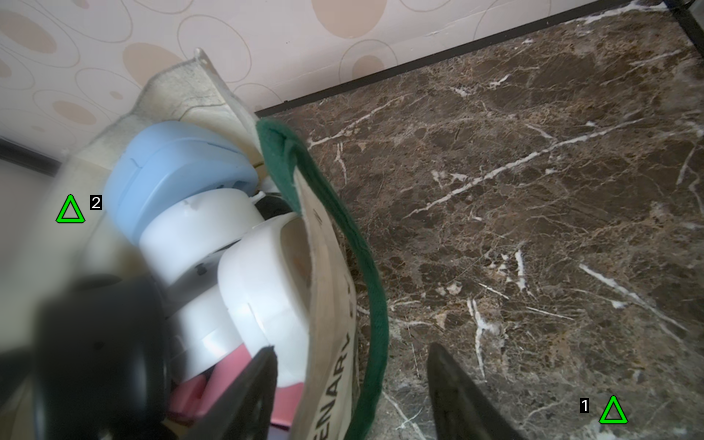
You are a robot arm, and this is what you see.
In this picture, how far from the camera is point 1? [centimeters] approximately 21.6 cm
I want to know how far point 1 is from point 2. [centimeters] approximately 46.8 cm
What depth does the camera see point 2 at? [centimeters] approximately 18.1 cm
